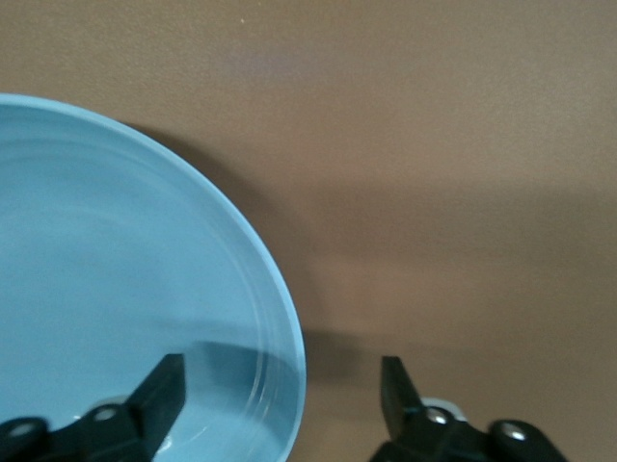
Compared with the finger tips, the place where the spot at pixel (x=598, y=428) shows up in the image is lower.
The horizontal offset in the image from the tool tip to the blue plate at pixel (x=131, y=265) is 6.3 centimeters to the left.
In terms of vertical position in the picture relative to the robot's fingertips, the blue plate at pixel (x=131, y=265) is further up.
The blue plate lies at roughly 15.2 centimeters from the camera.
